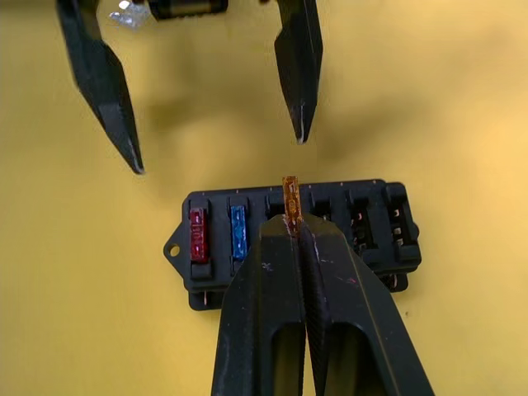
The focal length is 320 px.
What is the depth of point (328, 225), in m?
0.083
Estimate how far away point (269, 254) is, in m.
0.071
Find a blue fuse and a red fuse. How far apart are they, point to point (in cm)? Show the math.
Blue fuse: at (239, 238), depth: about 12.8 cm
Red fuse: at (199, 220), depth: about 12.8 cm
Gap across the image: about 1.8 cm
Depth gap = 12.8 - 12.8 = 0.0 cm
Total distance = sqrt(gap across the image^2 + depth gap^2) = sqrt(1.8^2 + 0.0^2) = 1.8 cm
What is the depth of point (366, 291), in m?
0.064
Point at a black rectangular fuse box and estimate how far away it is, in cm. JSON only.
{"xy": [369, 209], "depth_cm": 13.5}
